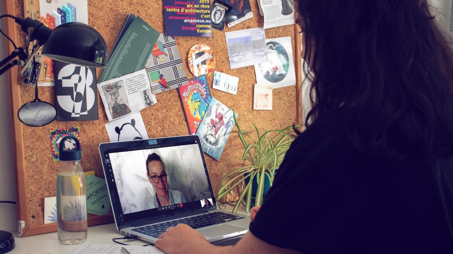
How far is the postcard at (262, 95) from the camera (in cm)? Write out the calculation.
Edge pixels: (262, 84), (262, 110)
Actual size ≈ 9.3 cm
Apparent size = 110 − 84 = 26 px
Focal length ≈ 400 px
Distance = focal length × actual size ÷ apparent size = 400 × 9.3 ÷ 26 = 143.1 cm
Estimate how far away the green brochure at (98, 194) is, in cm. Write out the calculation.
Edge pixels: (97, 176), (99, 215)
Actual size ≈ 10.3 cm
Apparent size = √((99 − 97)² + (215 − 176)²) = 39 px
Distance = focal length × actual size ÷ apparent size = 400 × 10.3 ÷ 39 = 105.6 cm
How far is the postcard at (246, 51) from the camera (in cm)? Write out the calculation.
Edge pixels: (227, 51), (266, 45)
Actual size ≈ 13.7 cm
Apparent size = √((266 − 227)² + (51 − 45)²) = 39 px
Distance = focal length × actual size ÷ apparent size = 400 × 13.7 ÷ 39 = 140.5 cm
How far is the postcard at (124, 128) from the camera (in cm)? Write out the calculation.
Edge pixels: (108, 135), (144, 124)
Actual size ≈ 10.9 cm
Apparent size = √((144 − 108)² + (135 − 124)²) = 38 px
Distance = focal length × actual size ÷ apparent size = 400 × 10.9 ÷ 38 = 114.7 cm
